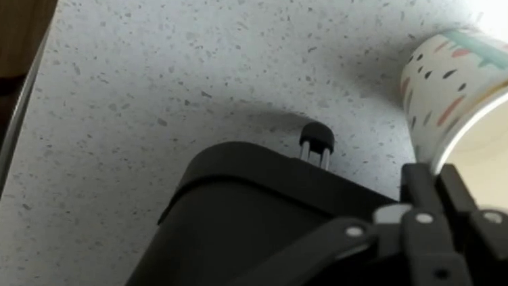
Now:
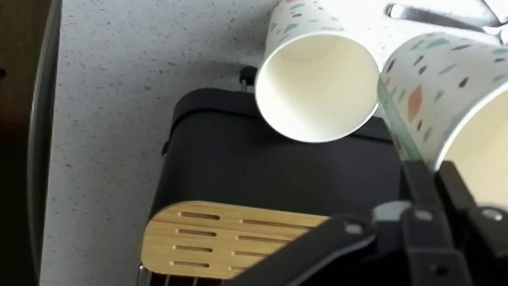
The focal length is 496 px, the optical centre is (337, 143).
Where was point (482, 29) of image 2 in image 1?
out of view
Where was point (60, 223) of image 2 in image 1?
out of view
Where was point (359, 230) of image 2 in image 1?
on the gripper
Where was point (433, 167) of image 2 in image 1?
on the gripper
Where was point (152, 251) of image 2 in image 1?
out of view
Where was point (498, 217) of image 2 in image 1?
on the gripper
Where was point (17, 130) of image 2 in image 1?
hidden
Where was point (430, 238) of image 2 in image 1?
on the gripper
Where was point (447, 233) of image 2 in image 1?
on the gripper
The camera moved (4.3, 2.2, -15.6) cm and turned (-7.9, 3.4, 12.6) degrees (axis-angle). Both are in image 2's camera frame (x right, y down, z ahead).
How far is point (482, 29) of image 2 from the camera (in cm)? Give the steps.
Same point in image 1: out of view, so can't triangulate
Estimated depth ≈ 45.0 cm
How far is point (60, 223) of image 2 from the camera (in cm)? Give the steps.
Same point in image 1: out of view, so can't triangulate
Estimated depth ≈ 51.9 cm
